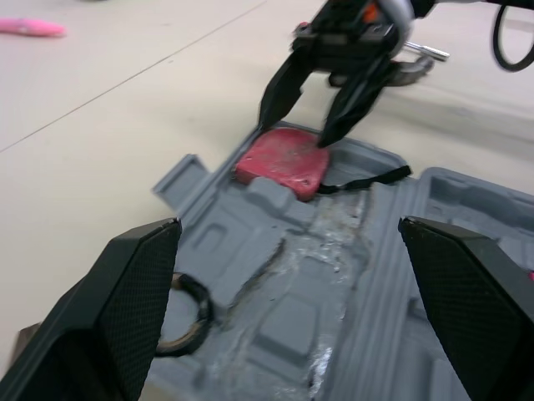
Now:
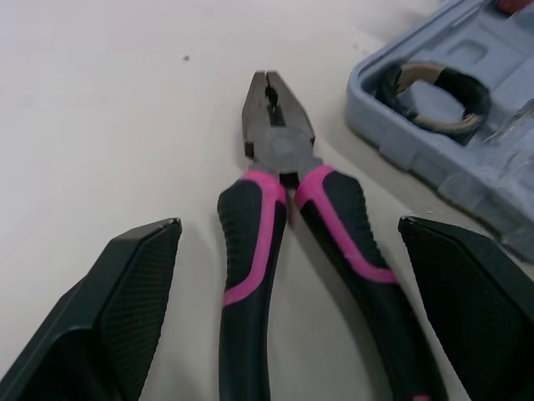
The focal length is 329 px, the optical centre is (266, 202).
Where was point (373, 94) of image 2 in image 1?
hidden
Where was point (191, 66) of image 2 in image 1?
out of view
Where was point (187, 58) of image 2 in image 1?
out of view
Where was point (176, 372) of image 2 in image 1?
out of view
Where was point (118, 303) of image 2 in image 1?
on the gripper
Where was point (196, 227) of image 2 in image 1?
out of view
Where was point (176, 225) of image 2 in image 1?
on the gripper
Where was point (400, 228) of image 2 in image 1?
on the gripper
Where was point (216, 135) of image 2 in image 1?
out of view
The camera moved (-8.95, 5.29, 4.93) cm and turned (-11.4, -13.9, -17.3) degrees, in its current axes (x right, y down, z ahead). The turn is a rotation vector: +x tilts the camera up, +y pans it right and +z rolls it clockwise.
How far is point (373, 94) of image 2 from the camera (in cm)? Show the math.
Match in image 1: hidden, so can't triangulate
Depth by eye ≈ 12.9 cm
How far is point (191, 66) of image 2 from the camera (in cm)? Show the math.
Match in image 1: out of view, so can't triangulate
Depth by eye ≈ 15.2 cm
